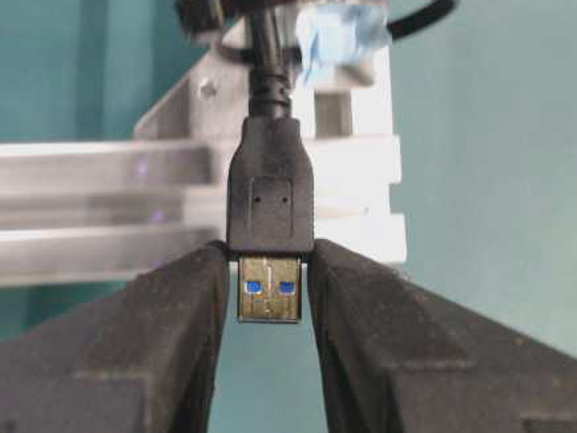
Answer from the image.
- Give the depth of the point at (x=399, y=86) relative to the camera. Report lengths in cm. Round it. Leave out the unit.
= 23
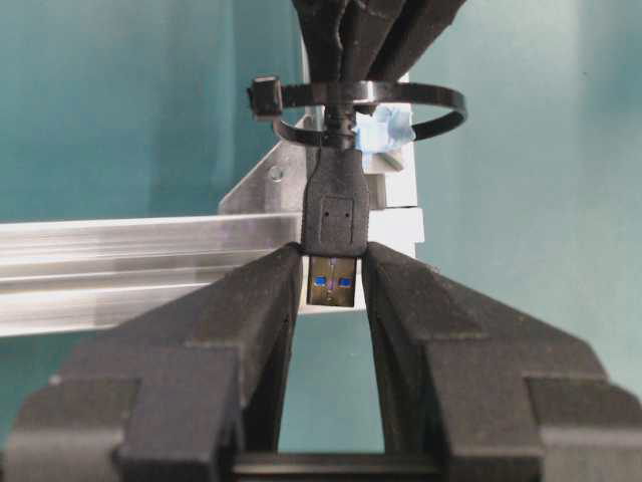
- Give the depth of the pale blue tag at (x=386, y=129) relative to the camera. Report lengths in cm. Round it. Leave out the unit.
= 18
